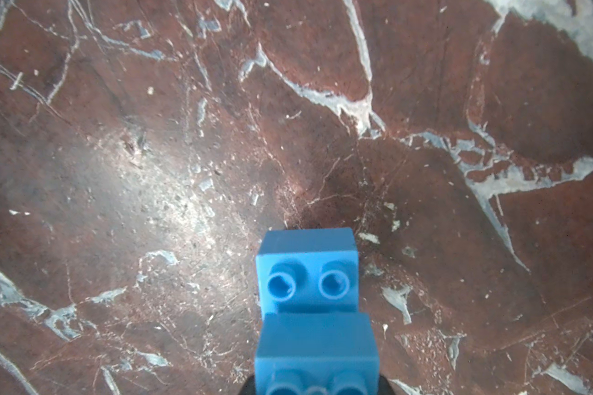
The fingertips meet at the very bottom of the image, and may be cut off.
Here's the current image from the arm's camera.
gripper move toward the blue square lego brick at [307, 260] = Left: 3 mm / up: 34 mm / forward: 17 mm
